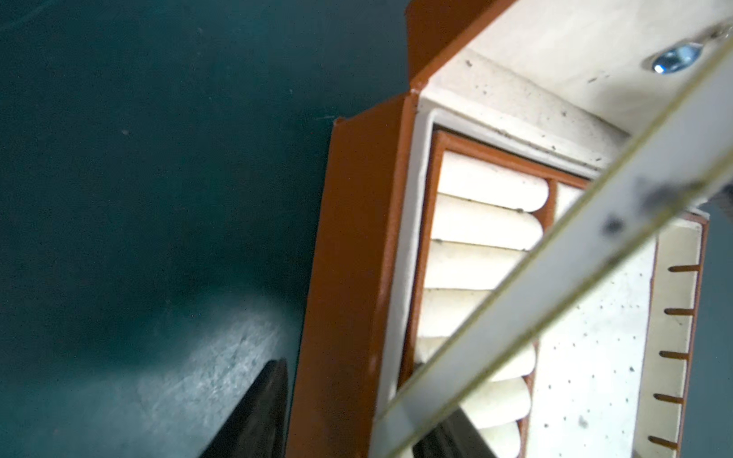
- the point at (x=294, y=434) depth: 126 mm.
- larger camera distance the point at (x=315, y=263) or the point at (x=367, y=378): The point at (x=315, y=263).
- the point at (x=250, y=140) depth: 119 mm.
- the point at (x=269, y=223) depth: 126 mm.
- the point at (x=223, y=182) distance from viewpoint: 116 mm.
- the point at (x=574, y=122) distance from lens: 126 mm.
